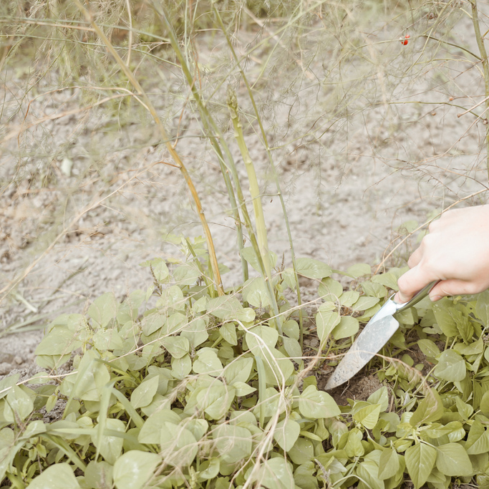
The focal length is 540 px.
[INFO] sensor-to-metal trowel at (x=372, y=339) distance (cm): 49
